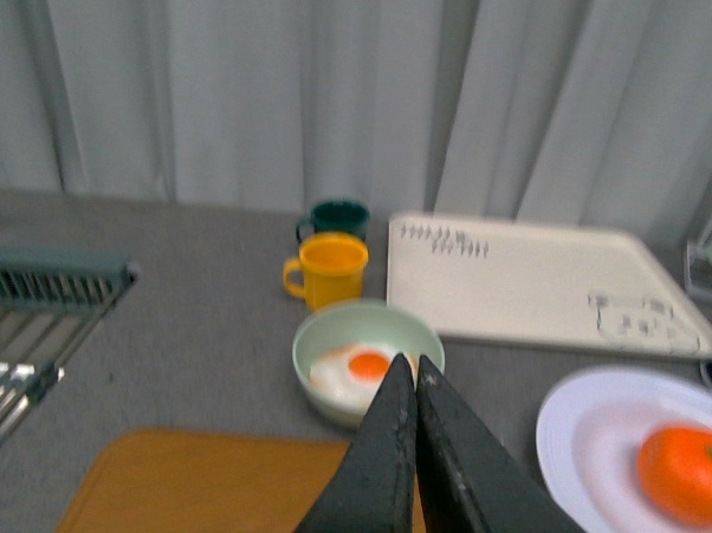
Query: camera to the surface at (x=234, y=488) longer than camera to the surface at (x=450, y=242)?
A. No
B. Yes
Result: A
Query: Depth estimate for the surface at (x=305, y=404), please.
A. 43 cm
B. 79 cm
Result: A
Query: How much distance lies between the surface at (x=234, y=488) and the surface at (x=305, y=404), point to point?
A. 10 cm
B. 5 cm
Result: A
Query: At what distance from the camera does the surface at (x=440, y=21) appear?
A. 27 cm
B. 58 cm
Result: B
